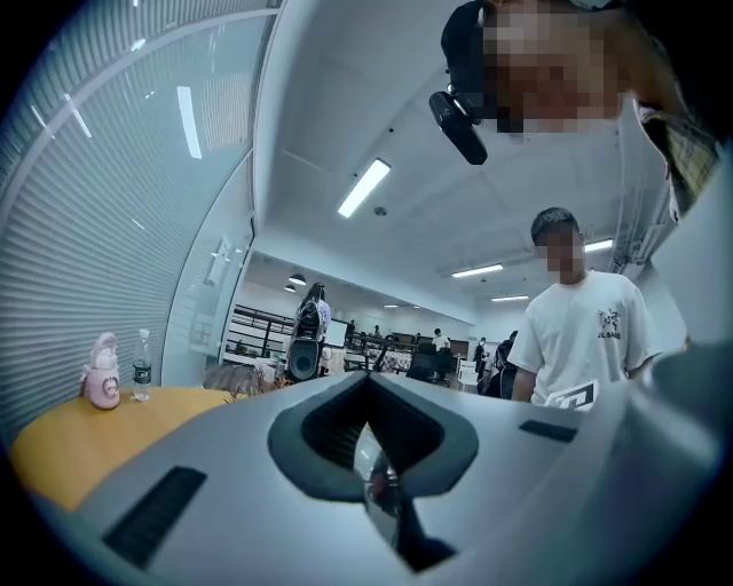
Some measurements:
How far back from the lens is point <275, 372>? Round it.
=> 2.4 meters
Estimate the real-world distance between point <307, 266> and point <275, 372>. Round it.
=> 2.1 meters
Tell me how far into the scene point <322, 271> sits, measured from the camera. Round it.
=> 3.7 meters
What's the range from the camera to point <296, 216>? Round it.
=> 3.5 meters
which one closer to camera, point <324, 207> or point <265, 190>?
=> Point <265, 190>
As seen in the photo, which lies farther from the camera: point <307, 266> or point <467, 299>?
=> Point <467, 299>
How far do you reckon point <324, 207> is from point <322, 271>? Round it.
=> 1.5 meters
